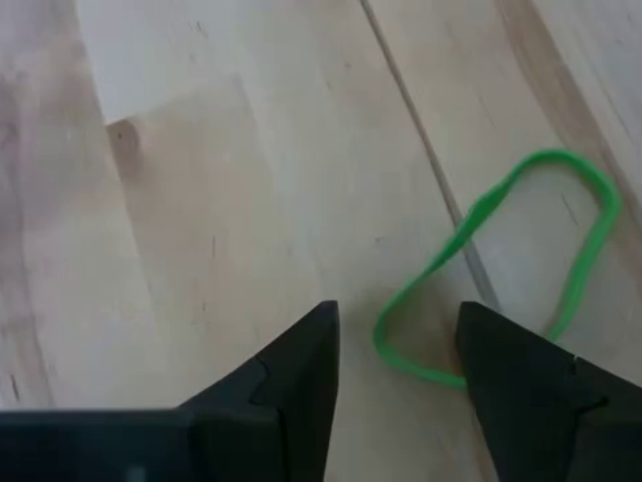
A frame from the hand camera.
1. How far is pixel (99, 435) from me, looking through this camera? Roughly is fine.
Approx. 4 centimetres.
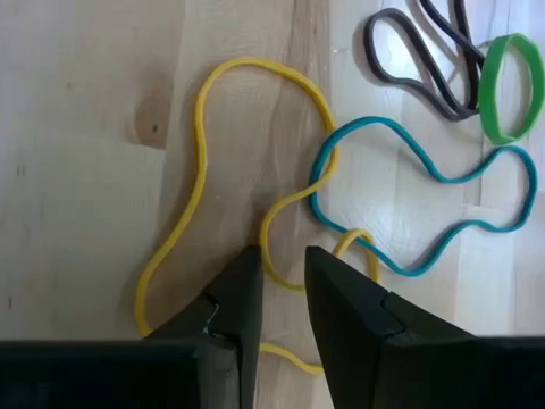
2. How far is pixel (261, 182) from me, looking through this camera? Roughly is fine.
Approx. 11 centimetres.
